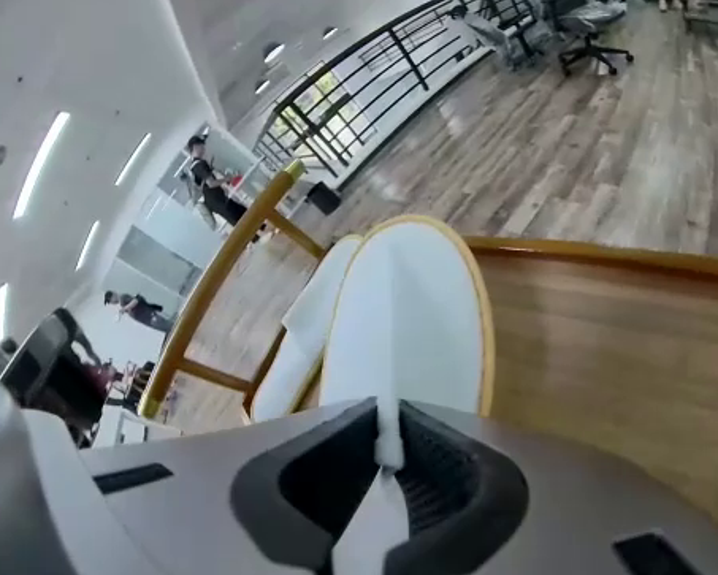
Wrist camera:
<question>farther from camera: the surface at [515, 187] or the surface at [487, 130]?</question>
<answer>The surface at [487, 130].</answer>
<question>What's the length of the vector from the surface at [598, 178] to the surface at [487, 130]?</question>
<answer>0.92 meters.</answer>
<question>Distance of the surface at [598, 178] from the lens?</question>
<answer>0.69 meters.</answer>
<question>The surface at [484, 148] — depth?</question>
<answer>1.27 meters.</answer>
<question>Along the optical axis, what's the offset from the surface at [441, 125] to the surface at [233, 350]?</question>
<answer>0.42 meters.</answer>
